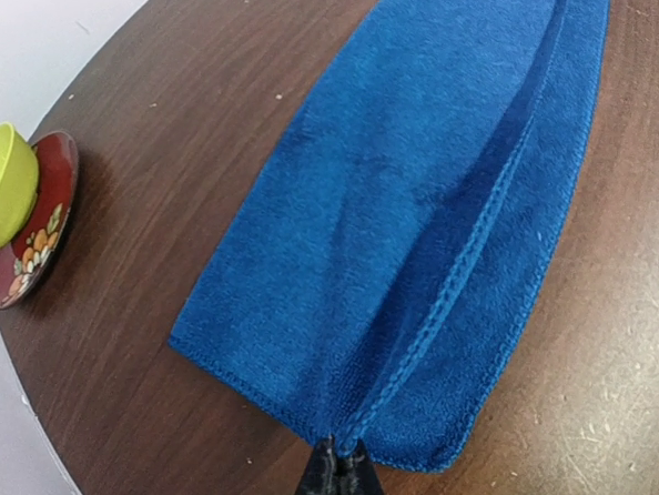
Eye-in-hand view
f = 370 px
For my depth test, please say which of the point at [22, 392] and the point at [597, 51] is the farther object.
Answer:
point at [22, 392]
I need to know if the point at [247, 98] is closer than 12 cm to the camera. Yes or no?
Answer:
no
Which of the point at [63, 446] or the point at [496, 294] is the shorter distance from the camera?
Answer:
point at [496, 294]
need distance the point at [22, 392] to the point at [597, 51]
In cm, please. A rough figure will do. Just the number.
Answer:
46
